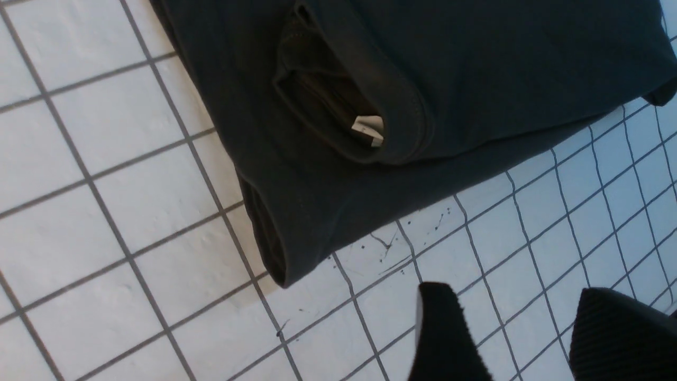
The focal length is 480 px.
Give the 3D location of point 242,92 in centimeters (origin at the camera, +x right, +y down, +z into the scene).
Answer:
(-4.9, -5.2, 23.9)

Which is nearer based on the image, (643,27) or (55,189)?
(55,189)

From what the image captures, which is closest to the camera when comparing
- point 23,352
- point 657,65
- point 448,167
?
point 23,352

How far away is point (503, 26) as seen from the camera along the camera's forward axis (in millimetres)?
289

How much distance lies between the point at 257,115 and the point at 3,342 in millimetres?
149

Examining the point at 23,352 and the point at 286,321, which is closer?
the point at 23,352

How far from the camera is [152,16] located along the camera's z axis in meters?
0.231

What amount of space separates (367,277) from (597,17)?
238 millimetres

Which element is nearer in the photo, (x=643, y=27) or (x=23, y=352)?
(x=23, y=352)

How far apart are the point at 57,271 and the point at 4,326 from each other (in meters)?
0.030

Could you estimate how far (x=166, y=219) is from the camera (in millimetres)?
236

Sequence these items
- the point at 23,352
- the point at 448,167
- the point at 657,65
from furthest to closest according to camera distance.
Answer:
the point at 657,65, the point at 448,167, the point at 23,352

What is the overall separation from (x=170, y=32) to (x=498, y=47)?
18.2 centimetres

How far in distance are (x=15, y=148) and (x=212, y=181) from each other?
8.5 cm

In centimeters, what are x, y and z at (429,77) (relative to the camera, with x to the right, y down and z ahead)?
(4.5, -6.1, 24.3)

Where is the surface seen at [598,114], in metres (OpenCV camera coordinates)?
(0.172, -0.055, 0.321)

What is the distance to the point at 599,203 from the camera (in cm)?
40.2

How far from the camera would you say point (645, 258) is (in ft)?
1.423

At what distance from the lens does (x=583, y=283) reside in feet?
1.283

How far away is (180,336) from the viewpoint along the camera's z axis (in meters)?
0.239

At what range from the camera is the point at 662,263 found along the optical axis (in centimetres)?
44.7

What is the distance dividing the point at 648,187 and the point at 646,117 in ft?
0.209

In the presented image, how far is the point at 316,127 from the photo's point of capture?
23.9cm
